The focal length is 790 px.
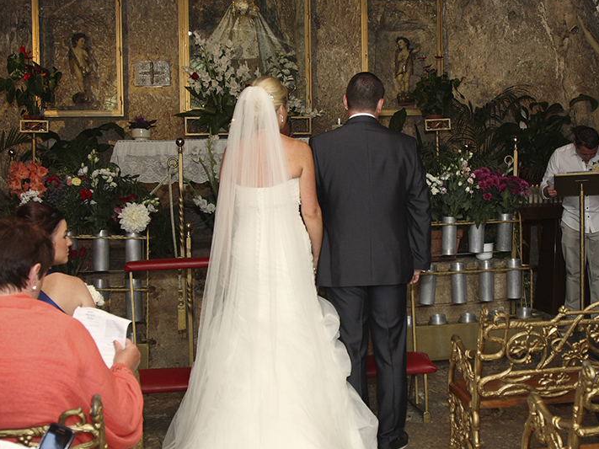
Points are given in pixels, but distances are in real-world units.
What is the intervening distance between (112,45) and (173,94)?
0.93 m

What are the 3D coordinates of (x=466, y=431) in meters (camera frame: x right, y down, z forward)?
(0.84, 1.05, 3.95)

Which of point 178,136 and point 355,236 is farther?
point 178,136

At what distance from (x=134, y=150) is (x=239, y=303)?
445 centimetres

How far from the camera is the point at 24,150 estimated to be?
9.74 meters

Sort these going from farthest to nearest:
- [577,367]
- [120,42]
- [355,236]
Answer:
1. [120,42]
2. [355,236]
3. [577,367]

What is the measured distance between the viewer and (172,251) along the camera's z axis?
741 cm

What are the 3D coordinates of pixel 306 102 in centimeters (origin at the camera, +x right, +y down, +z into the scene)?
(9, -155, 1002)

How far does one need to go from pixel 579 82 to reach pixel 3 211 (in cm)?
697

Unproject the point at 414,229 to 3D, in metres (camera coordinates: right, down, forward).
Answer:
(0.67, 0.03, 4.61)

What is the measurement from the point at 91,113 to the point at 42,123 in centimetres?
181

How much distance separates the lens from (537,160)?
8684 mm

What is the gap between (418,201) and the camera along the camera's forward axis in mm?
4565

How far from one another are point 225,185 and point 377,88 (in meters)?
1.00

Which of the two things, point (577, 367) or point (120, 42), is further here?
point (120, 42)

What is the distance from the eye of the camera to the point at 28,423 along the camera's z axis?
239 cm

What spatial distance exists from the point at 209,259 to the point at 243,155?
2.29 ft

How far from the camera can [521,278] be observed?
21.3 ft

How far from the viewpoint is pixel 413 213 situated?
458 cm

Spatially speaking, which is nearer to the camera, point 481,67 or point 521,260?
point 521,260

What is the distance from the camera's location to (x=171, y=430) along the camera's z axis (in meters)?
4.29

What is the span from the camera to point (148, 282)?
20.4 feet

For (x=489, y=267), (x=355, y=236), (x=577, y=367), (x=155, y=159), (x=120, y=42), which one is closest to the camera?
(x=577, y=367)
